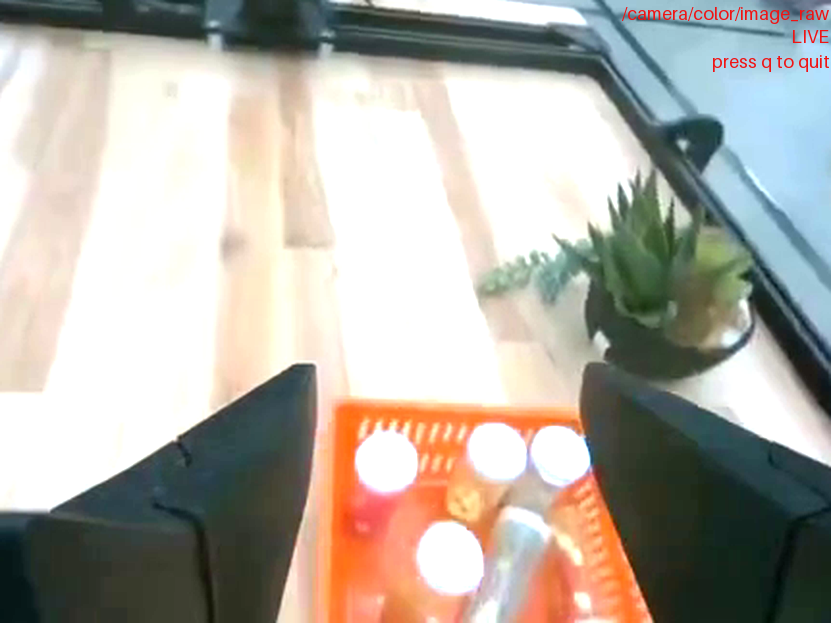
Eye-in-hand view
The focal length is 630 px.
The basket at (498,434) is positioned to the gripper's right.
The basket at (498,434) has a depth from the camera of 11 inches.
